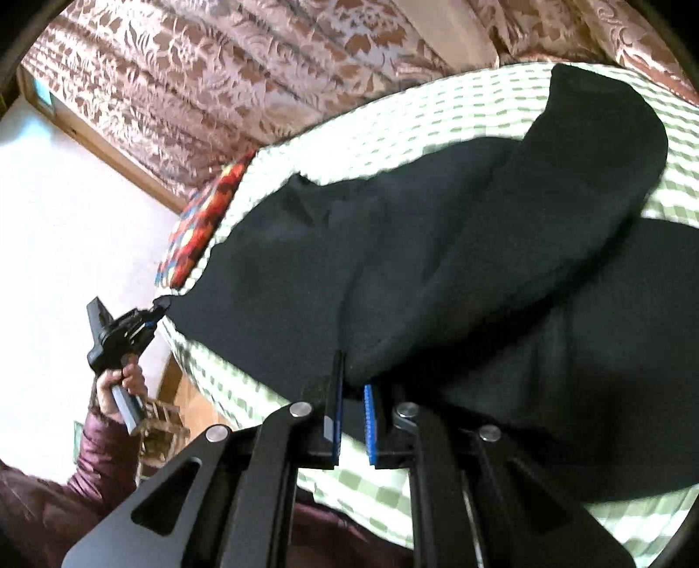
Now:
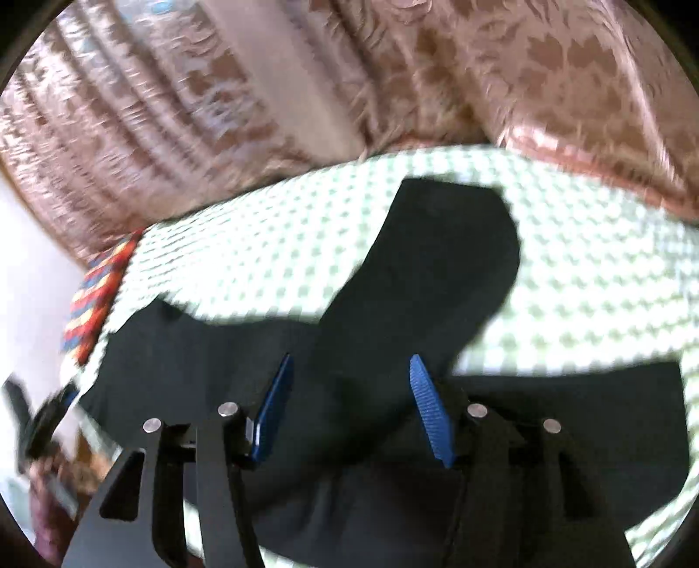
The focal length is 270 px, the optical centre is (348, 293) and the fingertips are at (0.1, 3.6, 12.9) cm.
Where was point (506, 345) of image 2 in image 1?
[676, 206]
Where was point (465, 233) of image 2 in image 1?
[617, 116]
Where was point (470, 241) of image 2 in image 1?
[624, 122]
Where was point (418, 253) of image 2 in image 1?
[584, 125]
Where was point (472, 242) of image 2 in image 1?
[625, 122]
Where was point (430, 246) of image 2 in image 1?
[593, 121]
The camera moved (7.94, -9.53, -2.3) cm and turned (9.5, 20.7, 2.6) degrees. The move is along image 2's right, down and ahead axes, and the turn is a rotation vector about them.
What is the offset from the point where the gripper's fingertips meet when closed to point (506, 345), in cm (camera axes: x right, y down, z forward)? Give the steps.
Same point in image 1: (676, 206)
Lens distortion: too large to triangulate
Depth ≈ 18.6 cm
Right of the camera ≈ 12.7 cm
Down from the camera ≈ 4.2 cm
From the fingertips = (right, down, depth) − fingertips = (12.7, 4.2, 18.6) − (0.1, 3.6, 12.9) = (12.6, 0.6, 5.7) cm
Between the fingers? no
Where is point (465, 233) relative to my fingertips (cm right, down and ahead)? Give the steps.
Same point in image 1: (617, 116)
Lens distortion: too large to triangulate
Depth ≈ 24.8 cm
Right of the camera ≈ 11.7 cm
Down from the camera ≈ -6.0 cm
From the fingertips = (right, down, depth) − fingertips = (11.7, -6.0, 24.8) − (0.1, 3.6, 12.9) = (11.6, -9.6, 11.9) cm
Between the fingers? no
